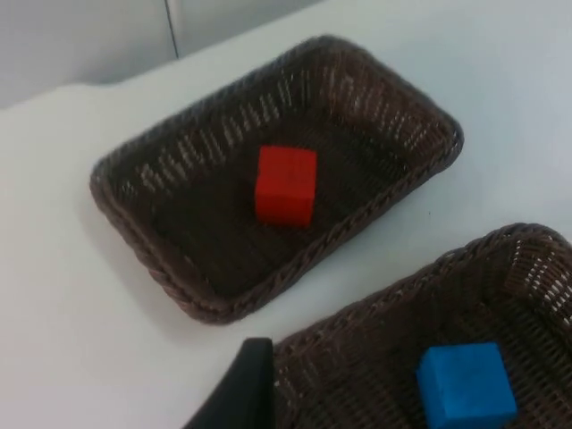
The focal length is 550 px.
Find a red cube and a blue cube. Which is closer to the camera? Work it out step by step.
Red cube: pixel (286, 185), depth ≈ 45.5 cm
Blue cube: pixel (465, 384), depth ≈ 37.4 cm
Comparison: 37.4 < 45.5
Closer to the camera: blue cube
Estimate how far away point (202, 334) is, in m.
0.457
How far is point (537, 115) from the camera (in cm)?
59.5
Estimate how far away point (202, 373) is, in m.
0.439
